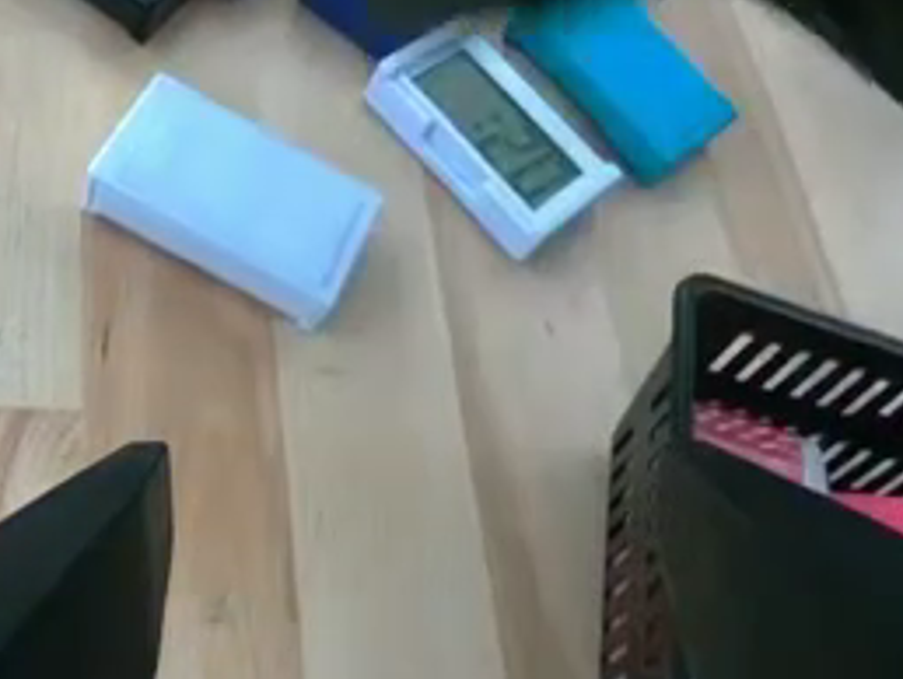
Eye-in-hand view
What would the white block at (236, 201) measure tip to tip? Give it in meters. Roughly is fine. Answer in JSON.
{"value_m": 0.06}
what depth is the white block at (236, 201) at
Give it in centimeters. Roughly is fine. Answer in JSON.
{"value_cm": 26}
